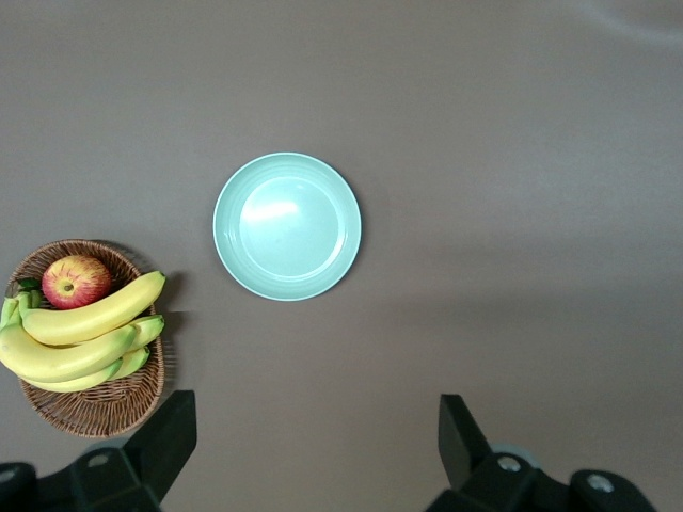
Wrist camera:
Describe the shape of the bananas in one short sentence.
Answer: The bananas are long and curved.
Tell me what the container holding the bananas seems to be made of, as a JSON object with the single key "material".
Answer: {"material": "wicker"}
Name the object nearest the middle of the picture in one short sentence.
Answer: It is a mint-green plate.
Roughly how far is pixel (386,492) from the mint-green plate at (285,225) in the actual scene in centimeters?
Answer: 42.4 cm
